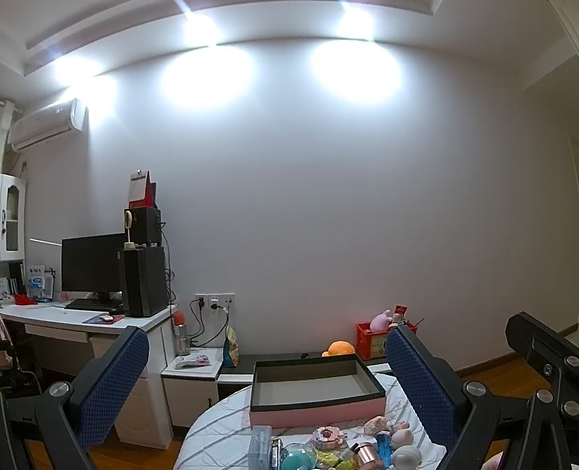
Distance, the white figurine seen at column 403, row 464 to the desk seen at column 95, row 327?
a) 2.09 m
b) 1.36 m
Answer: b
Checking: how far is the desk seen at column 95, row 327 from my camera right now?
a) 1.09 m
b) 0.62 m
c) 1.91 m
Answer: a
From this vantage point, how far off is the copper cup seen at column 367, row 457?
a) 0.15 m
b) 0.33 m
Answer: b
